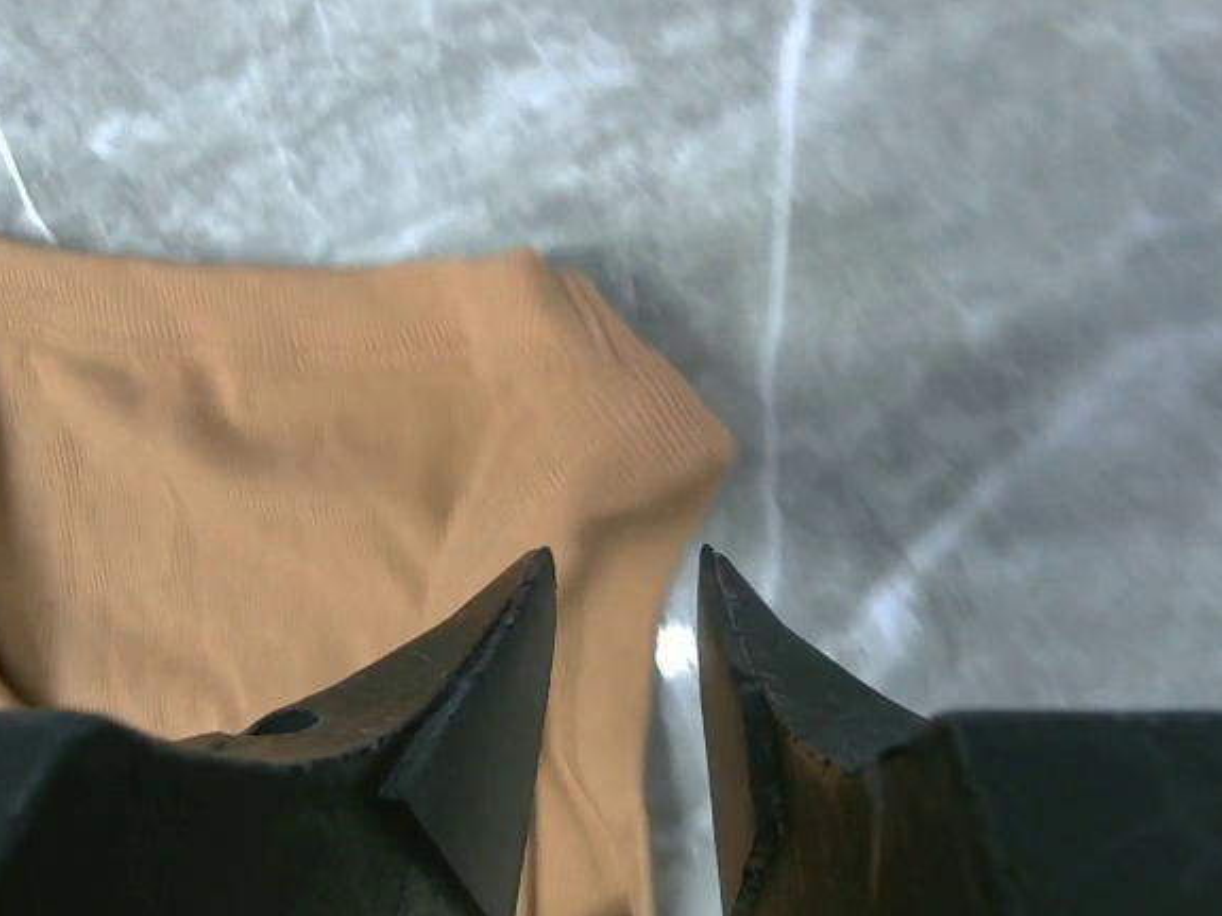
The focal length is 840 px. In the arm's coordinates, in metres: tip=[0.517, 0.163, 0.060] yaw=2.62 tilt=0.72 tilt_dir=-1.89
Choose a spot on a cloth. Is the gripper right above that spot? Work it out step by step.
Cloth: pixel (236, 479)
Spot straight below the gripper: (656, 527)
Error right in the picture: about -0.105 m
Error up in the picture: about 0.006 m
Picture right, in the arm's axes = (cos(yaw), sin(yaw)) = (cos(2.62), sin(2.62)) = (-0.867, 0.498)
Picture up, in the arm's axes = (-sin(yaw), cos(yaw)) = (-0.498, -0.867)
Move = error right * picture right + error up * picture up = -0.105 * (-0.867, 0.498) + 0.006 * (-0.498, -0.867) = (0.088, -0.057) m
New position = tip + move = (0.517, 0.163) + (0.088, -0.057) = (0.605, 0.106) m
Distance to move = sqrt(0.088^2 + (-0.057)^2) = 0.105 m
Lined up (within 0.02 m)? 0.105 >= 0.02, so no
